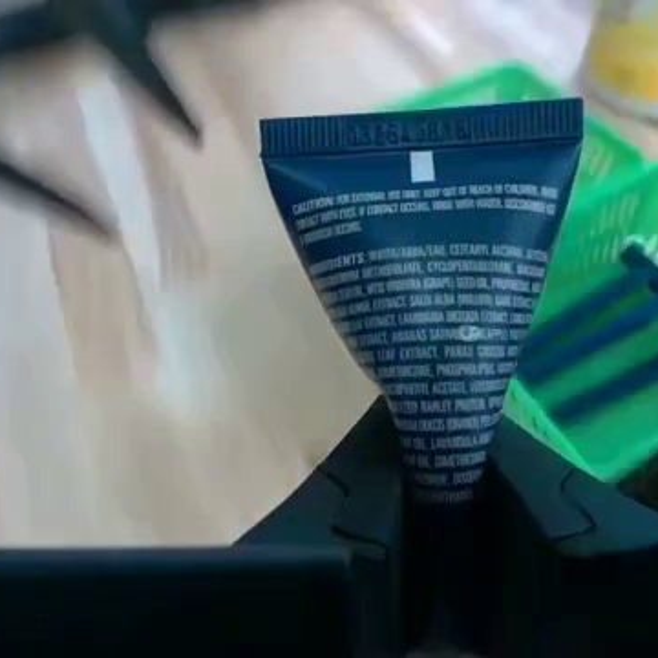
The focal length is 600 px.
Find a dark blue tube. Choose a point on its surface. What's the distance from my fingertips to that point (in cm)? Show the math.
Where the fingertips would meet: pixel (438, 427), depth ≈ 10.9 cm
Dark blue tube: pixel (419, 194), depth ≈ 7.9 cm
Ahead = object depth - fingertip depth = 7.9 - 10.9 = -3.0 cm
Right of the fingertips ≈ -0.5 cm
Down from the fingertips ≈ -3.6 cm
Total distance = √(ahead² + right² + down²) = √((-3.0)² + (-0.5)² + (-3.6)²) = 4.7 cm
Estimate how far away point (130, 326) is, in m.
0.324
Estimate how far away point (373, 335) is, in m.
0.080
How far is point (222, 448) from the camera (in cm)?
28.1
